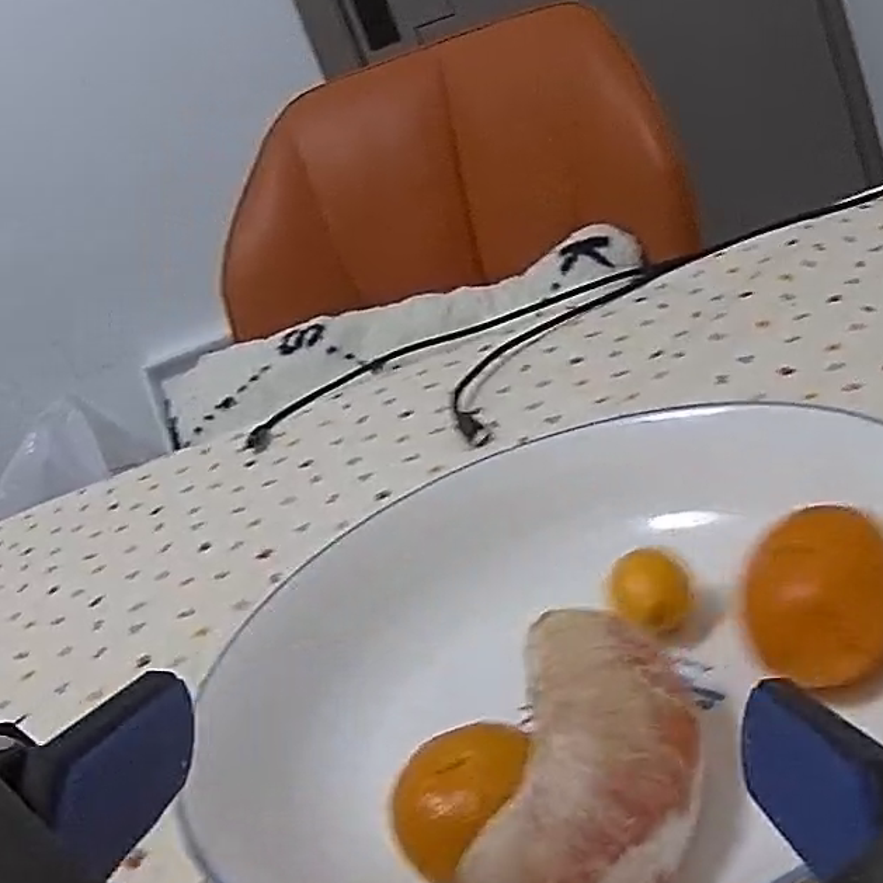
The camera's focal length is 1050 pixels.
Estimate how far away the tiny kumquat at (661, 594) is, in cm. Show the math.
Actual size ≈ 2.6 cm
Opposite edges: (611, 568), (694, 611)
Apparent size = √((694 − 611)² + (611 − 568)²) = 93 px
Depth = focal length × actual size / apparent size = 1050 × 2.6 / 93 = 29.4 cm
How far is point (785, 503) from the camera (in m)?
0.289
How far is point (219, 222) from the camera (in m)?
1.773
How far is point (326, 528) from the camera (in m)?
0.440
